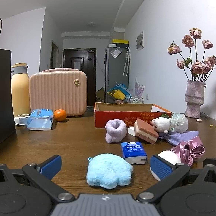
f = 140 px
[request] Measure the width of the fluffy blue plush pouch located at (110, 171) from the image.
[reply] 0.083 m
